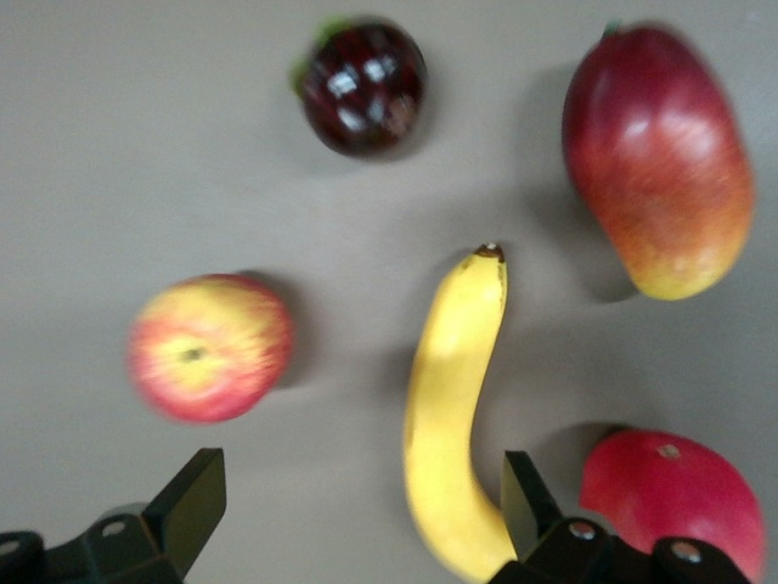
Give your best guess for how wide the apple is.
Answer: Around 7.5cm across.
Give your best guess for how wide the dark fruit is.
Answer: Around 5.9cm across.
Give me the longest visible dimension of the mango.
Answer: Approximately 11.3cm.
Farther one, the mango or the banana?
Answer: The banana, it's more distant.
